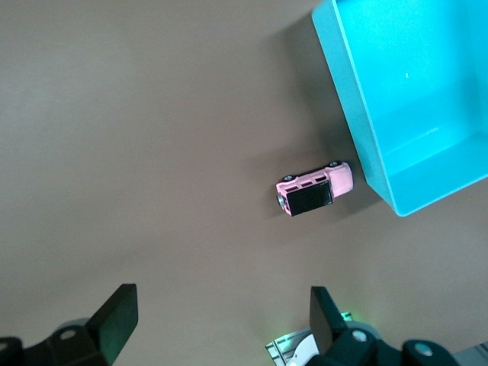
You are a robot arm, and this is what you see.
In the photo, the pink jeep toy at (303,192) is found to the right of the gripper.
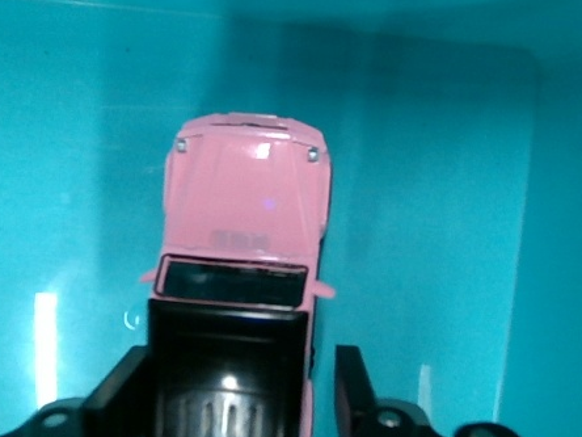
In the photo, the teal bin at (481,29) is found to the right of the gripper.
